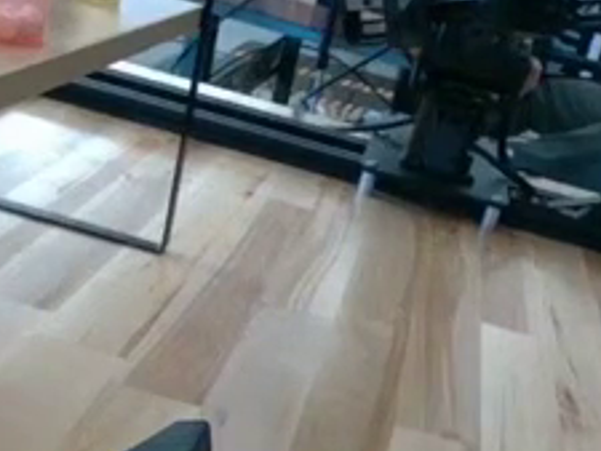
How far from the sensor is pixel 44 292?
1.503 feet

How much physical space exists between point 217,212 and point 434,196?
20.2cm

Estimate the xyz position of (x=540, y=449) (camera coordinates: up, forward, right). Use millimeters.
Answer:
(-112, 416, 120)

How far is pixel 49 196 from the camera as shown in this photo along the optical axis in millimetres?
573

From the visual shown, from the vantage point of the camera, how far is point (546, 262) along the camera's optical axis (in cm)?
66.6

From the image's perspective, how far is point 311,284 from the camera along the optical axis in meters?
0.537

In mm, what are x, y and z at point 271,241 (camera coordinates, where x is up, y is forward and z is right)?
(-12, 587, -18)

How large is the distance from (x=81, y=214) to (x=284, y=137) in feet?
0.810

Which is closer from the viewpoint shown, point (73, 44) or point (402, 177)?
point (73, 44)

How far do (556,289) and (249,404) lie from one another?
11.97 inches

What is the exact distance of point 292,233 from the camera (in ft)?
1.987

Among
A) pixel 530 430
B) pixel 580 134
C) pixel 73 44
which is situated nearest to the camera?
pixel 73 44

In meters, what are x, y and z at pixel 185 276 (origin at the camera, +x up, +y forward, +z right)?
(-0.030, 0.509, -0.065)

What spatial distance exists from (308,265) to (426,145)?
0.216m

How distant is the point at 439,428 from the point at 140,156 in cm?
36.1

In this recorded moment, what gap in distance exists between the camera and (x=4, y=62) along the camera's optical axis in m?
0.294

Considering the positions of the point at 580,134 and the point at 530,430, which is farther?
the point at 580,134

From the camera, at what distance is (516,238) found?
0.697 m

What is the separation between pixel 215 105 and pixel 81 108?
117 mm

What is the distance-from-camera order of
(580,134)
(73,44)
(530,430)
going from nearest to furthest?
(73,44) < (530,430) < (580,134)

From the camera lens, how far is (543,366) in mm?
498

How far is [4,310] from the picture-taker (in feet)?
1.420
